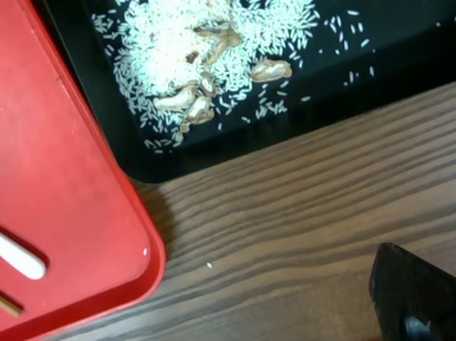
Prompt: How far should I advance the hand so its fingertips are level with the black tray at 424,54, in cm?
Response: Looks like 19.3 centimeters.

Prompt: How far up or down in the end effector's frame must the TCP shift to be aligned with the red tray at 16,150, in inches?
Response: The gripper should go 4.1 inches down.

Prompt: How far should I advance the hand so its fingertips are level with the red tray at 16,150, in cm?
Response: Looks like 22.7 centimeters.

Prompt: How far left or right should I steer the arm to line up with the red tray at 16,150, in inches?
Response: My estimate is 5.1 inches left.

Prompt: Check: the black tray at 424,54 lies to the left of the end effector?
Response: no

